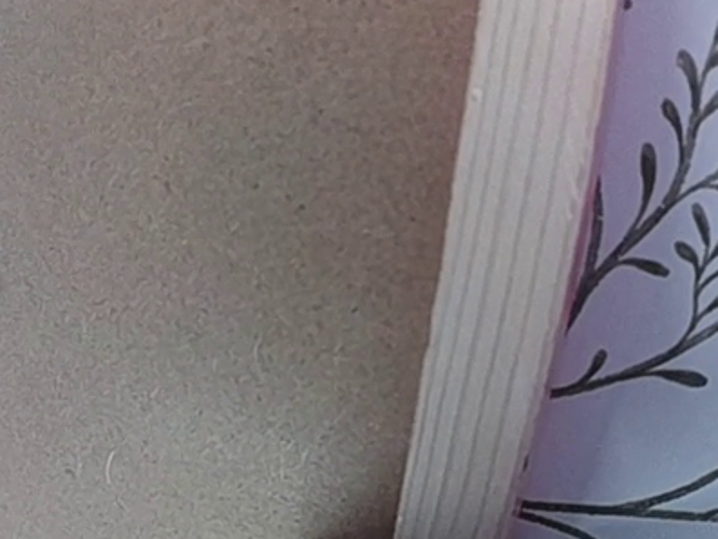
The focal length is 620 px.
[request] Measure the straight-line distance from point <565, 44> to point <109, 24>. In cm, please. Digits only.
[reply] 8.3
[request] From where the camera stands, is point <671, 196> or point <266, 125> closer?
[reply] point <671, 196>
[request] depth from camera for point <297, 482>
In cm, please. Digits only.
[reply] 10.2
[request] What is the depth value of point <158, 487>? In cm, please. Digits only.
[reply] 11.6
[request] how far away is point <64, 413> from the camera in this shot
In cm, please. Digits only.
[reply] 12.5
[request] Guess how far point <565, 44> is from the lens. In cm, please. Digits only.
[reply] 7.3
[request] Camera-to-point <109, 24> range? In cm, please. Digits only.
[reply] 10.6
